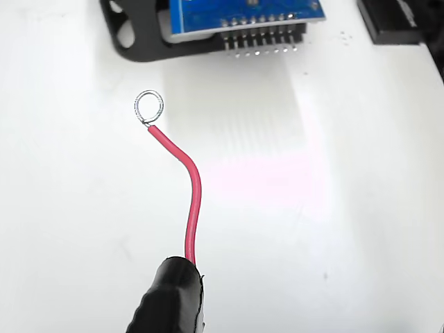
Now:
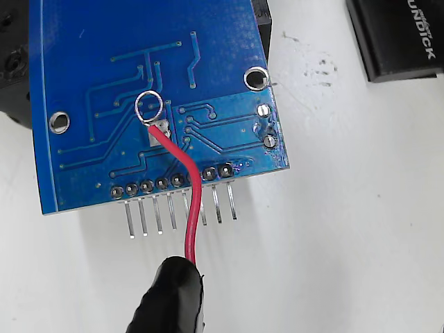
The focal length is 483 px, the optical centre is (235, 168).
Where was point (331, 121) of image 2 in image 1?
[349, 64]
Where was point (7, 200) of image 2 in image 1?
[102, 105]
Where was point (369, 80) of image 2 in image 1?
[373, 43]
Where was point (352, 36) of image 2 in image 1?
[360, 20]
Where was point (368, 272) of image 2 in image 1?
[385, 157]
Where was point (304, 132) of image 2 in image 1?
[331, 69]
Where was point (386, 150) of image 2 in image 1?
[388, 82]
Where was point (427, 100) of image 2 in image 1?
[415, 57]
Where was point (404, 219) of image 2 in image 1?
[406, 124]
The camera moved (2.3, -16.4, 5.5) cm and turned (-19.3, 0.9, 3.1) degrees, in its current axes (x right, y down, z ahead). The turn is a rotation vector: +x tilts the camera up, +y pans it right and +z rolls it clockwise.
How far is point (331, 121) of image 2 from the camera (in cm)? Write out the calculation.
In image 1: (349, 64)
Lens distortion: too large to triangulate
Depth by eye ≈ 23.7 cm
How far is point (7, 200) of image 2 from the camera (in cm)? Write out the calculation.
In image 1: (102, 105)
Lens distortion: too large to triangulate
Depth by eye ≈ 24.0 cm
